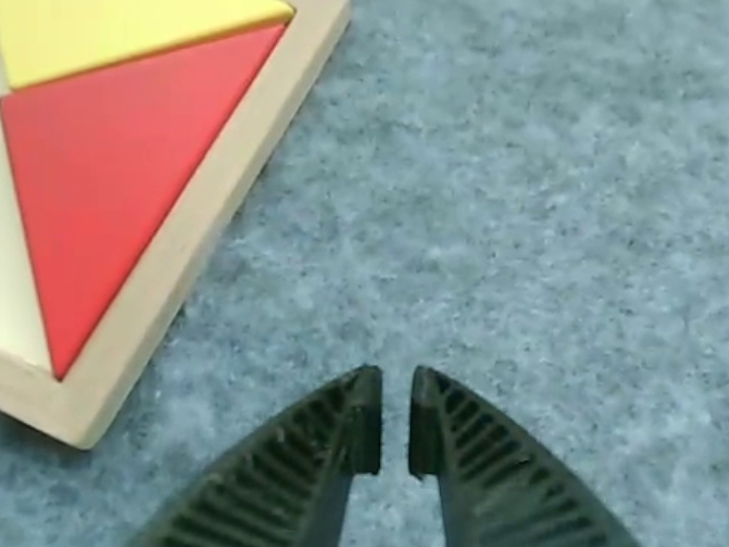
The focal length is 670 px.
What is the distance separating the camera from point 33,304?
0.155m

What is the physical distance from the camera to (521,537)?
0.085 m

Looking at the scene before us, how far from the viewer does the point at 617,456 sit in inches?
5.70

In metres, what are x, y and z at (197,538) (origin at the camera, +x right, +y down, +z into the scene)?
(-0.020, 0.033, 0.086)

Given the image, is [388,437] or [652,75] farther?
[652,75]

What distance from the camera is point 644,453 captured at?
145 millimetres

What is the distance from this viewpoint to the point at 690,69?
17.0 centimetres

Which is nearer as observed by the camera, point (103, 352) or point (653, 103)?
point (103, 352)

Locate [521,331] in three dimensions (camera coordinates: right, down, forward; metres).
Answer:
(0.036, 0.013, 0.153)

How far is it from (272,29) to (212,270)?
0.061 meters

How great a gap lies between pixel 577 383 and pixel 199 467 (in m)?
0.084

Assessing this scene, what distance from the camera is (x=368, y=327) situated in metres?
0.154

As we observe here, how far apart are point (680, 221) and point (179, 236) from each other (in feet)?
0.387

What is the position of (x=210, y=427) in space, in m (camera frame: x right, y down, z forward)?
(-0.033, 0.033, 0.149)

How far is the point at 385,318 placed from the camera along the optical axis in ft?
0.507

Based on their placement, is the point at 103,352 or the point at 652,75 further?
the point at 652,75

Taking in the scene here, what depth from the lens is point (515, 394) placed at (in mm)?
149

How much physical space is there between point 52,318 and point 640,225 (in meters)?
0.134

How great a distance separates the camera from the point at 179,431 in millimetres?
149

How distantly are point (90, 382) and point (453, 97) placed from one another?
0.348 ft

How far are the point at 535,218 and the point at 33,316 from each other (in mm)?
116
